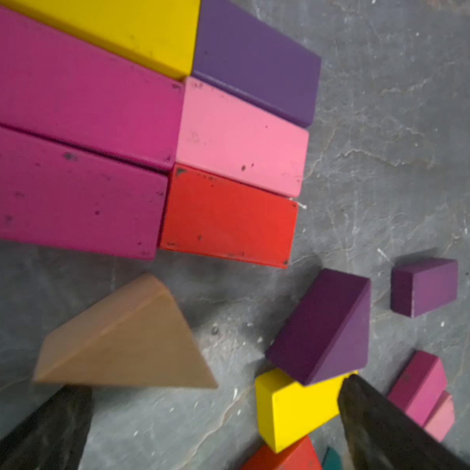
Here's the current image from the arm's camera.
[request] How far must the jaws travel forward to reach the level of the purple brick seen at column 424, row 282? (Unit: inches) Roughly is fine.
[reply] ~3 in
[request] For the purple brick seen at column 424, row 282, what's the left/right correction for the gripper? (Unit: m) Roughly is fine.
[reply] right 0.14 m
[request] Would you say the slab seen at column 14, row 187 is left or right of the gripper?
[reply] left
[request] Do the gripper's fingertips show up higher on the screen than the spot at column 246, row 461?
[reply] yes
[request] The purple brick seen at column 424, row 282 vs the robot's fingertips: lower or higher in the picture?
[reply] higher
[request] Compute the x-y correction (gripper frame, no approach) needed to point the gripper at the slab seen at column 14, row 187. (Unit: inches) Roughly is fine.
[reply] left 2 in and up 3 in
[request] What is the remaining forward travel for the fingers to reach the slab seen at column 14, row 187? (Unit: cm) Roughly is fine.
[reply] ~1 cm
